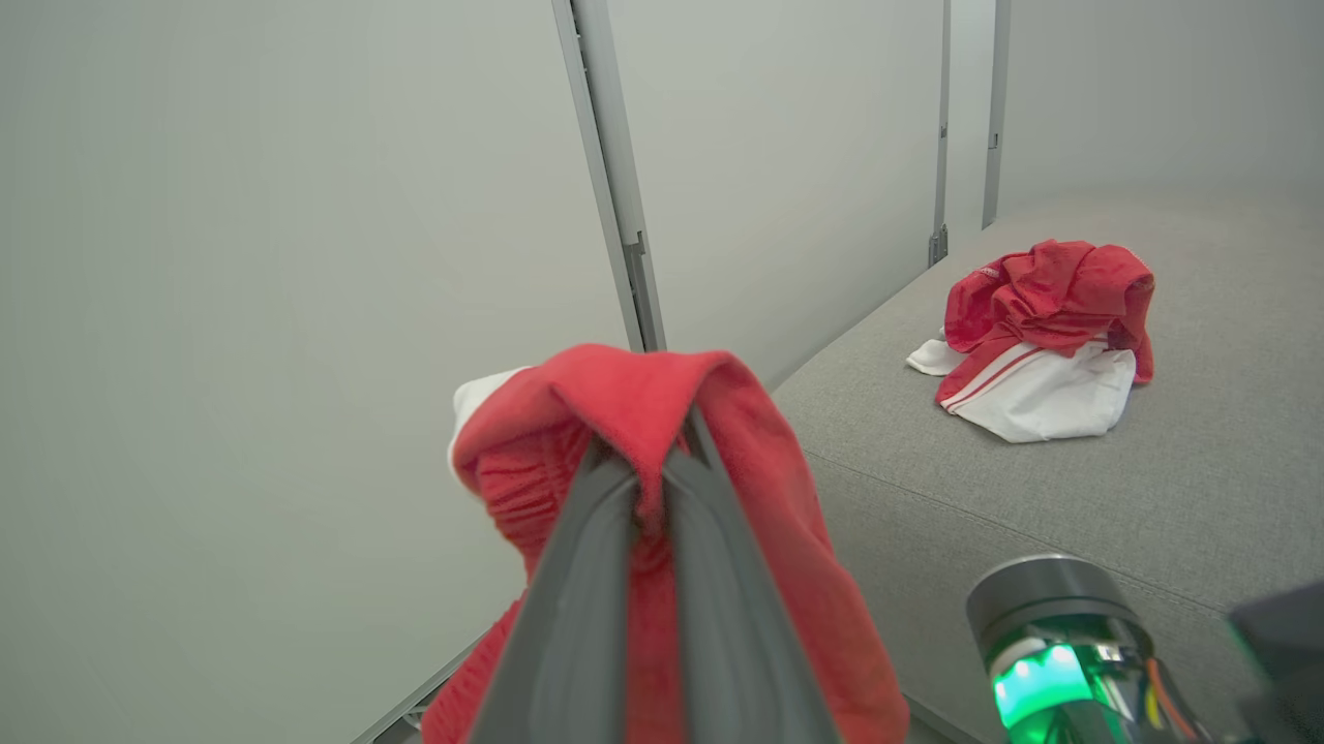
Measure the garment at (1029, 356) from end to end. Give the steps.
Real span ≈ 16.5 cm
Edges: (1029, 440), (1031, 248)
Apparent span = √((1031 − 1029)² + (440 − 248)²) = 192 px
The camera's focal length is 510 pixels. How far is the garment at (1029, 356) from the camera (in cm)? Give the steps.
Distance from the camera = focal length × real span / apparent span = 510 × 16.5 / 192 = 43.8 cm
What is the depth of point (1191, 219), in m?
0.69
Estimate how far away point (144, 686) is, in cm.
42.5
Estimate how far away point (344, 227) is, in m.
0.48
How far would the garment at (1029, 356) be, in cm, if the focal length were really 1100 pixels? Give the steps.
Distance from the camera = focal length × real span / apparent span = 1100 × 16.5 / 192 = 94.5 cm
